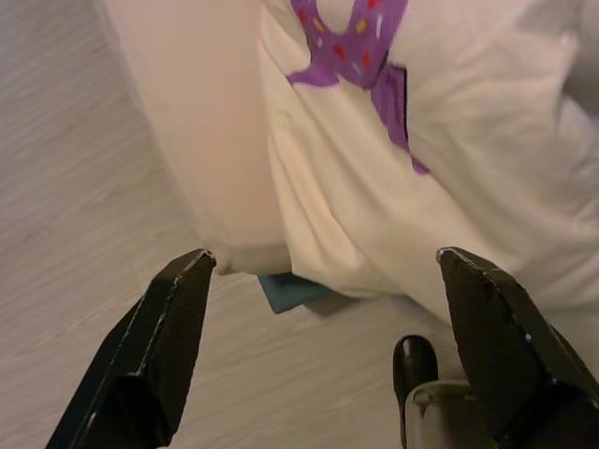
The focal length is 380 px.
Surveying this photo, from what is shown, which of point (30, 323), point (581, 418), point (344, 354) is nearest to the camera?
point (581, 418)

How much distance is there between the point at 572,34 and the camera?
12.4 cm

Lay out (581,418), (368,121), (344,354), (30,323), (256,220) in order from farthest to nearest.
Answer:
(30,323), (344,354), (256,220), (368,121), (581,418)

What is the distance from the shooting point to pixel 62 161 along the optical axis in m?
0.90

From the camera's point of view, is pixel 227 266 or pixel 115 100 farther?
pixel 115 100

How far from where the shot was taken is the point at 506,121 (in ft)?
0.43

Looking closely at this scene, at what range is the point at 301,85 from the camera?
0.798ft

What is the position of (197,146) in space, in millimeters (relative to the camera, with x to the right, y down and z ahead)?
(-105, -75, 355)

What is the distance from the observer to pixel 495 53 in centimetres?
12.8

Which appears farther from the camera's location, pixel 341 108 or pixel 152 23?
pixel 152 23

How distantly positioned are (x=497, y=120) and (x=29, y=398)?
107.1 centimetres

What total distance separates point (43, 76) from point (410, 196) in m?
1.11

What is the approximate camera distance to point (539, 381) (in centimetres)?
6.7

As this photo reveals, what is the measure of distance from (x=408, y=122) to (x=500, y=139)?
0.04 m

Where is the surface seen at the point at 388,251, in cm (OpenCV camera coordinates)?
(4.3, 1.4, 20.4)

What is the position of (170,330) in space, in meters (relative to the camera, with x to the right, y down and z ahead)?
(-0.028, 0.022, 0.077)

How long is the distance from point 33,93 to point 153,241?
1.719 ft

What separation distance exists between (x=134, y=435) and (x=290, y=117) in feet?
0.75

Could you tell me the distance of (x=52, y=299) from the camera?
33.82 inches

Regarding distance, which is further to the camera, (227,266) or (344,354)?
(344,354)

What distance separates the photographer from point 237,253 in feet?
1.22

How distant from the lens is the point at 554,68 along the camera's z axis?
0.396ft

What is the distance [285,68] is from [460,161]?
0.508ft
